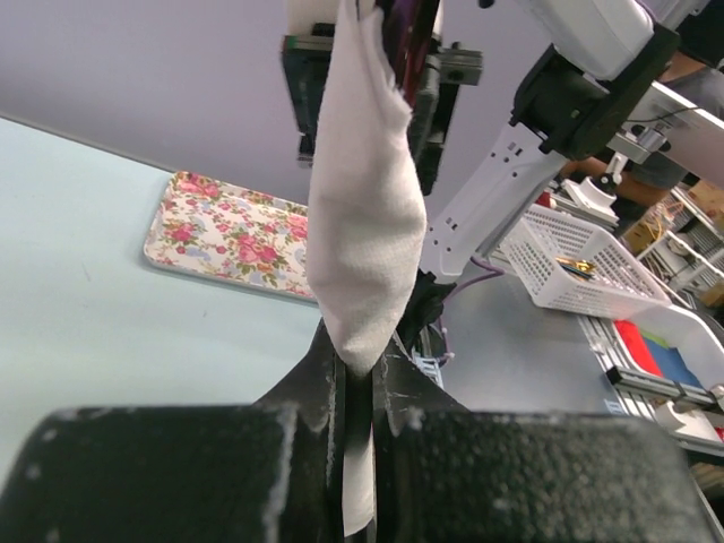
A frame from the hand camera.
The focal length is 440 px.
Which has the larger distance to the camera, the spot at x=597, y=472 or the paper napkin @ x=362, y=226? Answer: the paper napkin @ x=362, y=226
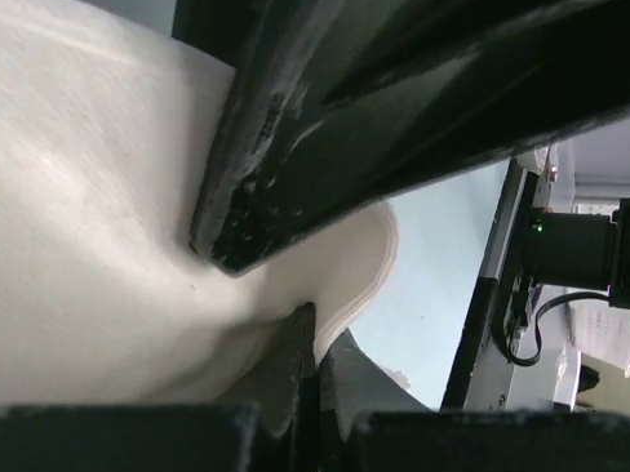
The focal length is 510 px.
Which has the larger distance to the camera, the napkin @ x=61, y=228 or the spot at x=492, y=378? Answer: the spot at x=492, y=378
